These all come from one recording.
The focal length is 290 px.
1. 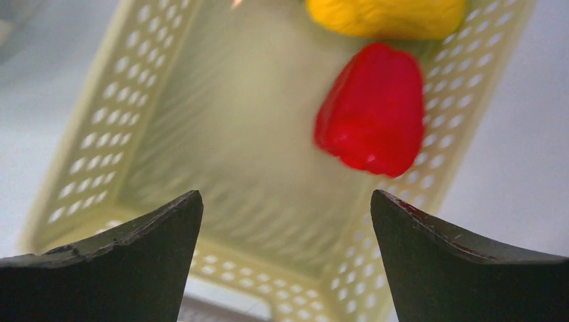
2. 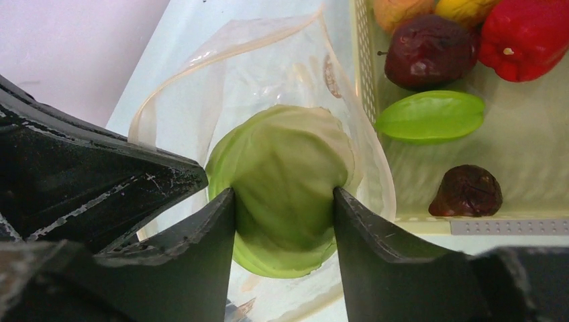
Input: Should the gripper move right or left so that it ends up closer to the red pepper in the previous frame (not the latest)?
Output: Right
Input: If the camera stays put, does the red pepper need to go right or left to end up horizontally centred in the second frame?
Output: Left
